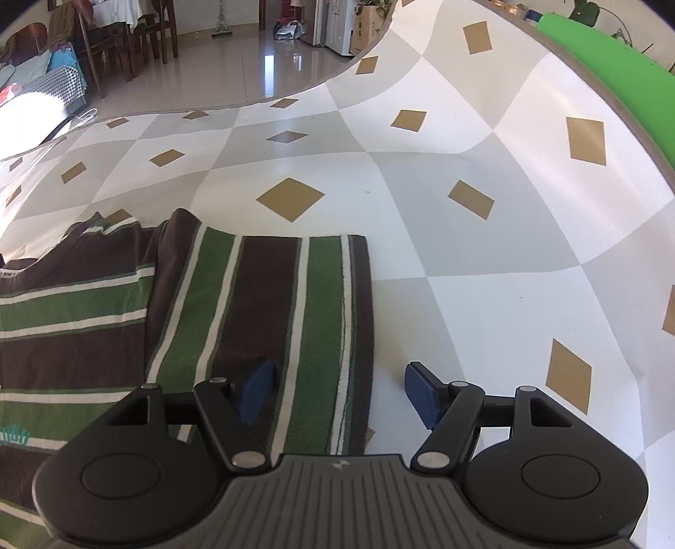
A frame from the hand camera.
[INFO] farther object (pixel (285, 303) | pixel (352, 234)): pixel (352, 234)
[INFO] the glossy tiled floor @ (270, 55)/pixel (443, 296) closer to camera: pixel (443, 296)
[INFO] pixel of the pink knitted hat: no pink knitted hat in this image
